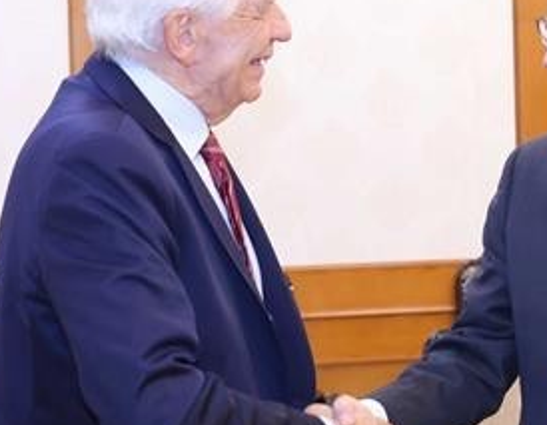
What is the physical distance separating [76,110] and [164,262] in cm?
23

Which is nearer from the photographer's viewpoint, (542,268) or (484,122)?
(542,268)

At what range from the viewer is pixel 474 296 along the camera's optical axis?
7.37 feet

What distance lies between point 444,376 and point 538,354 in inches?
10.0

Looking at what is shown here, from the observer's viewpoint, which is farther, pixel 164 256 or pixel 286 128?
pixel 286 128

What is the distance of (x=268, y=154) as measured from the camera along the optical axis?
5.48 m

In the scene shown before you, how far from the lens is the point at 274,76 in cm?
550

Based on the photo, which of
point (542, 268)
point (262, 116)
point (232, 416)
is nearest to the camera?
point (232, 416)

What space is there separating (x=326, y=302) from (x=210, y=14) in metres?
3.68

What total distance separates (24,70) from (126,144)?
372cm

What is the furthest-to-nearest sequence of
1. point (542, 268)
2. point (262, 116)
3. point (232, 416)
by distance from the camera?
point (262, 116) > point (542, 268) > point (232, 416)

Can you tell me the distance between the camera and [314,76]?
553 centimetres

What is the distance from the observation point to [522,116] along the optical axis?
5.62m

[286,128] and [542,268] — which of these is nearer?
[542,268]

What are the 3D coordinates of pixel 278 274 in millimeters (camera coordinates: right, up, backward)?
(6, -77, -1912)

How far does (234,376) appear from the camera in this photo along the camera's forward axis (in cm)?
174

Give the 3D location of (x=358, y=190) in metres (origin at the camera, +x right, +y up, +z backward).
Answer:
(0.31, 0.08, -5.55)

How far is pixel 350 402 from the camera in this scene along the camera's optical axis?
2.00 m

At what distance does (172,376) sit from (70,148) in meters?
0.28

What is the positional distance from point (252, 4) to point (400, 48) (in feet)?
12.3

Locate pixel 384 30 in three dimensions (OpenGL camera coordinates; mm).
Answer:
(406, 665, -5587)

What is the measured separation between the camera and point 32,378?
174cm

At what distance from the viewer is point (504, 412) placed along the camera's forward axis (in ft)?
12.8
